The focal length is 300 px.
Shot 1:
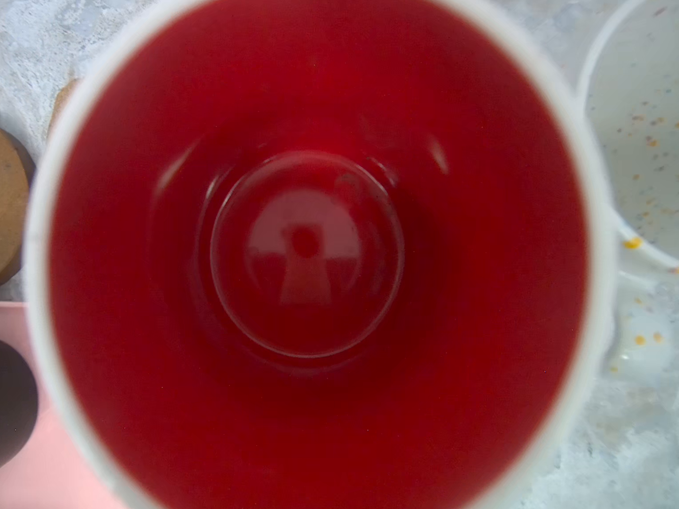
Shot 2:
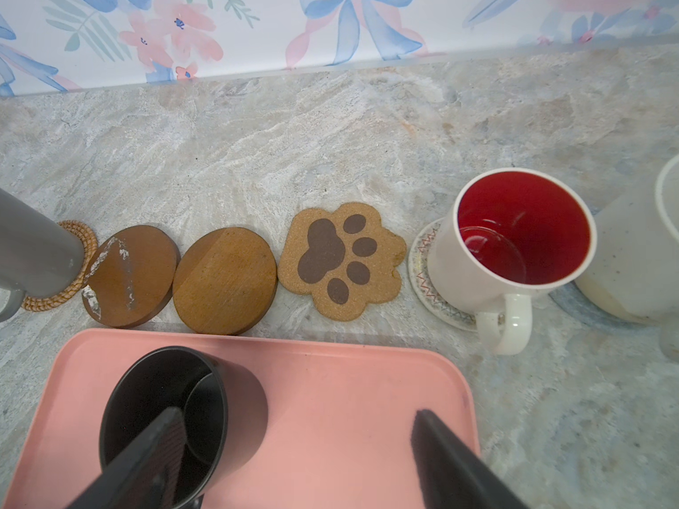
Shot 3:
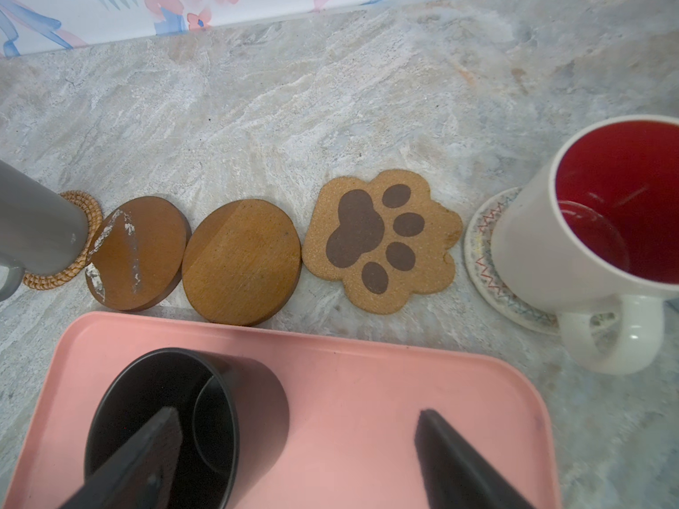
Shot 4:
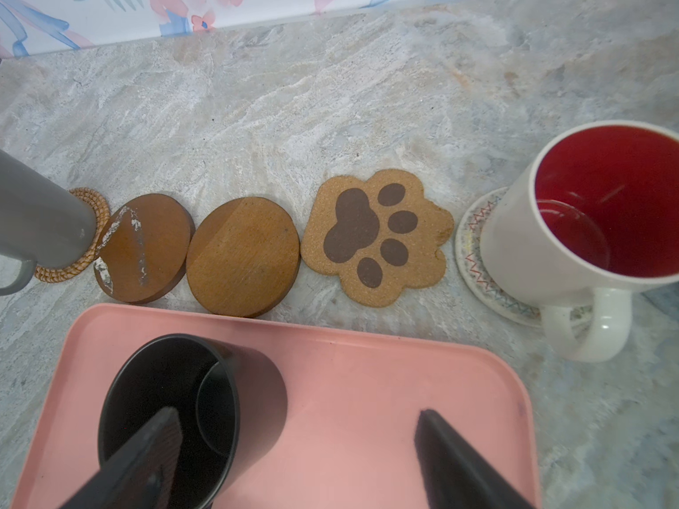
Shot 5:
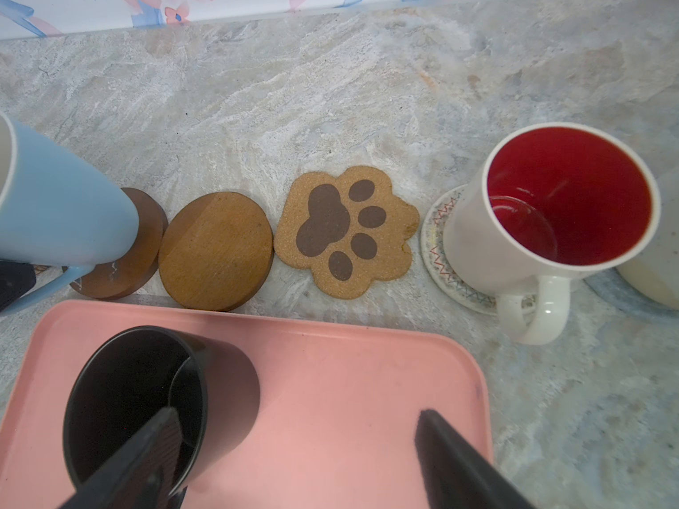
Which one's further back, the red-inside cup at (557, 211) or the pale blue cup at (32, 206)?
The red-inside cup sits farther back.

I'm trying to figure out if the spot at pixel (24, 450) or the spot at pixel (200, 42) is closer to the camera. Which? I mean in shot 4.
I'd say the spot at pixel (24, 450).

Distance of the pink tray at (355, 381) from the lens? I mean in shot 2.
That's 0.257 metres.

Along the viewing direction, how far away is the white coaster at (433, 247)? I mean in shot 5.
Close to 0.259 metres.

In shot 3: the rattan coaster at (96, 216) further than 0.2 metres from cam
Yep.

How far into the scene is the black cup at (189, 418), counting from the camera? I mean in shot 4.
Maybe 0.213 metres.

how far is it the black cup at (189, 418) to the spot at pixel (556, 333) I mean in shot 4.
I'd say 0.256 metres.

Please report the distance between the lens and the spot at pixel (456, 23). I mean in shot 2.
It's 0.406 metres away.

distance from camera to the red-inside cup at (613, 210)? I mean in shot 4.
It's 0.225 metres away.

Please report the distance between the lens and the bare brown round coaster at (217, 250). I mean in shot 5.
Looks like 0.257 metres.

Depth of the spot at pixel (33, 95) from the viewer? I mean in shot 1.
The camera is 0.168 metres from the spot at pixel (33, 95).

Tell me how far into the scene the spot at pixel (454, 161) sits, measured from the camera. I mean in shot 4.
Maybe 0.285 metres.

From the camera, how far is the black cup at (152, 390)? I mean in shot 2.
Maybe 0.195 metres.

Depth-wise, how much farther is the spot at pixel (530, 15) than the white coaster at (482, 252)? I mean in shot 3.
0.078 metres more distance.

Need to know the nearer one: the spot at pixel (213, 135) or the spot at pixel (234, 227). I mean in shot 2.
the spot at pixel (234, 227)

